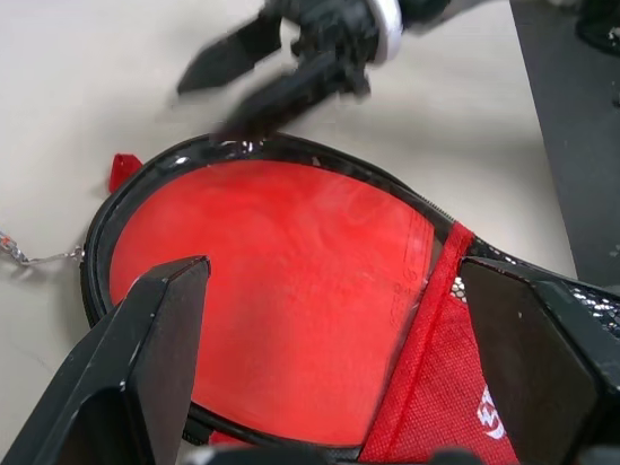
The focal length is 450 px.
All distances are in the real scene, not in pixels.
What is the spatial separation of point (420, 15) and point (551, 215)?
158 mm

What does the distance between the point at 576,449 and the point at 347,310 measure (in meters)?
0.16

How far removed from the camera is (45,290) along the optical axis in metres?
0.21

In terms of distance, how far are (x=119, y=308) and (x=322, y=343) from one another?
0.15 m

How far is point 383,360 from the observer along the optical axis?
0.21m

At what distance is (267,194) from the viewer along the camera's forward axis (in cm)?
25.2

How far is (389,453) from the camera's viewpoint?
0.597ft

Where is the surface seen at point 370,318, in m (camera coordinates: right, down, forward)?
(0.030, 0.043, 0.221)

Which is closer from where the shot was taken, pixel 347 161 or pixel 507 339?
pixel 507 339

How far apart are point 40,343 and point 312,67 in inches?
7.10

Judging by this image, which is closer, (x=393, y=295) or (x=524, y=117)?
(x=393, y=295)

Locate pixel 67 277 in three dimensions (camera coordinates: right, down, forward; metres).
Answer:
(-0.119, 0.022, 0.214)

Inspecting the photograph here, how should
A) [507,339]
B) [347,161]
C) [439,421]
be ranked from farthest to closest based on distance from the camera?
1. [347,161]
2. [439,421]
3. [507,339]

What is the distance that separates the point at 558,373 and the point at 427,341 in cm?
15.3

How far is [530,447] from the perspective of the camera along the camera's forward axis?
75mm

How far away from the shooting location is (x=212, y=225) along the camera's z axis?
232 millimetres

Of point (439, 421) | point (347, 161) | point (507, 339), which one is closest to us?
point (507, 339)

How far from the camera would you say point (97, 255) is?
20.1cm

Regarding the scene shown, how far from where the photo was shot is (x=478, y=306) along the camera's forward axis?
96mm

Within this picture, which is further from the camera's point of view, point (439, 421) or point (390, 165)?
point (390, 165)

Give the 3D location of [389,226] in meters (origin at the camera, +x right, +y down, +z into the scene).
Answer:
(0.045, -0.003, 0.254)

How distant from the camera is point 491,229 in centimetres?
28.1
